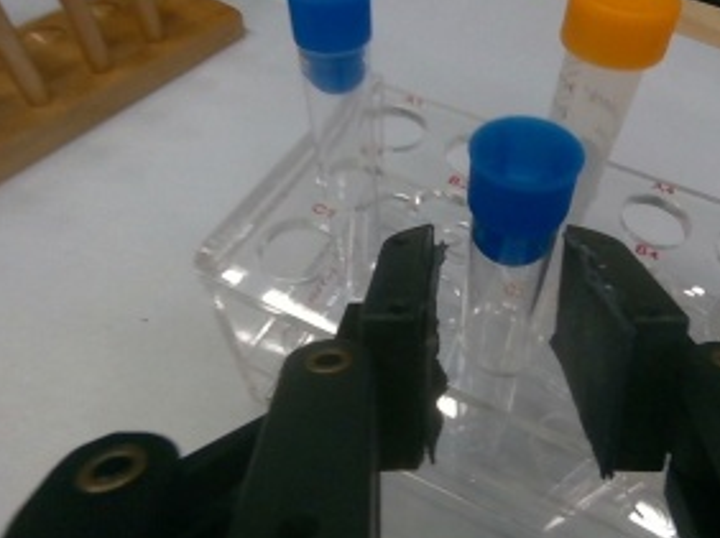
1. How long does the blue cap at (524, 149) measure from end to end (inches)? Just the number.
0.7
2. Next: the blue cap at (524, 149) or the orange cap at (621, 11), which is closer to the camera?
blue cap
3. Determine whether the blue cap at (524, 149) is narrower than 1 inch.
yes
